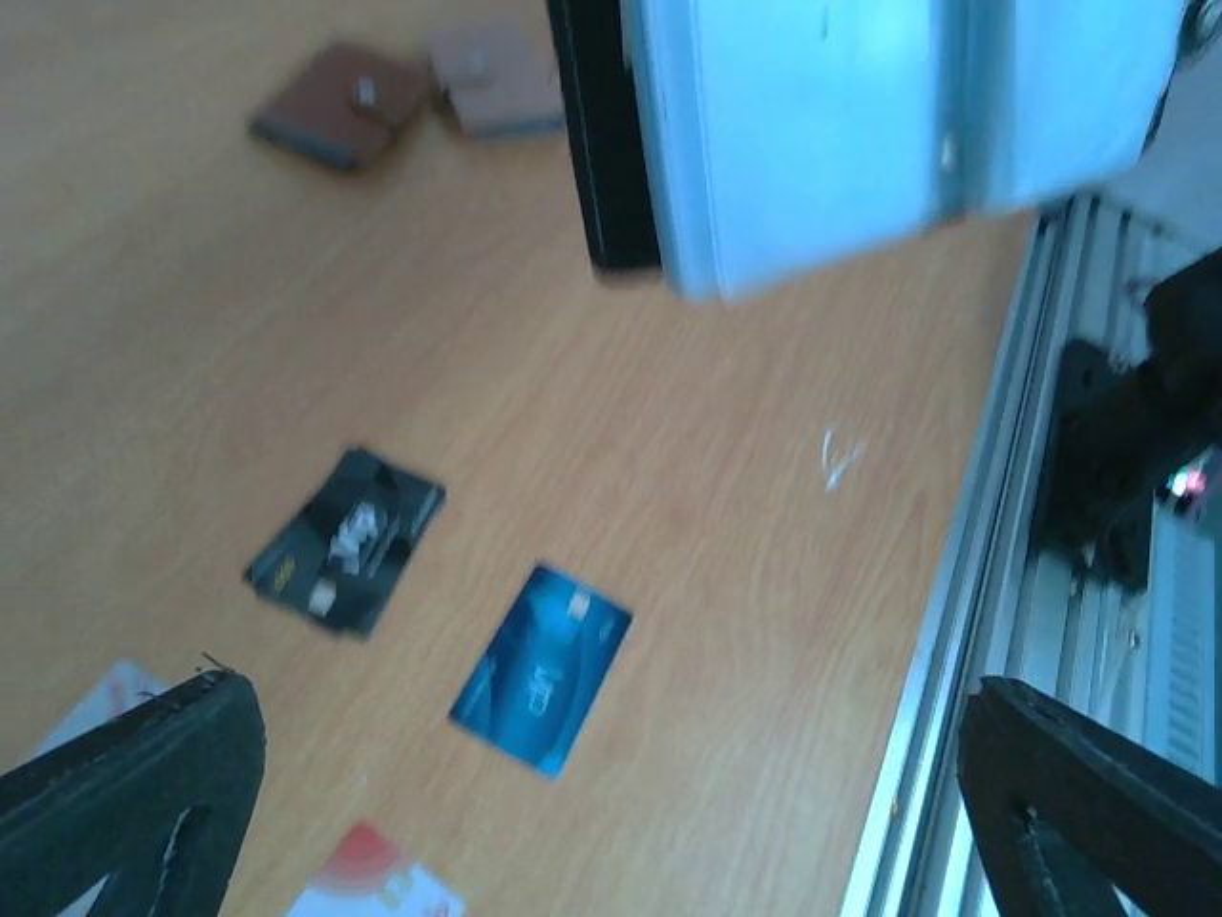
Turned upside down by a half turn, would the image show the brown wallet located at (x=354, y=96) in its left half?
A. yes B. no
B
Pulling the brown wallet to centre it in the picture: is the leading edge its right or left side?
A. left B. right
B
